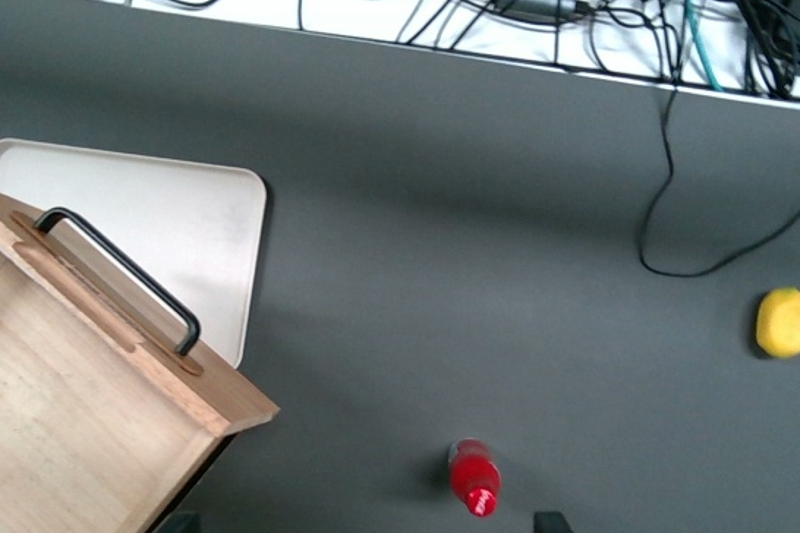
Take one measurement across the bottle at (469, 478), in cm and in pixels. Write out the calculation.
Physical size ≈ 5.1 cm
Endpoints: (450, 478), (500, 478)
Size in pixels = 500 - 450 = 50 px
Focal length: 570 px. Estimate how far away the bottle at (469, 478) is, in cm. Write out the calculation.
Distance = focal length · physical size / size in pixels = 570 · 5.1 / 50 = 58.1 cm
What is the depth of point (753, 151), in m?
0.687
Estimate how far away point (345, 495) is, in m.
0.710
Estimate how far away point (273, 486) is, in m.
0.715
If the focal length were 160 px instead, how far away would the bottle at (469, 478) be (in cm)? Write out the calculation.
Distance = focal length · physical size / size in pixels = 160 · 5.1 / 50 = 16.3 cm
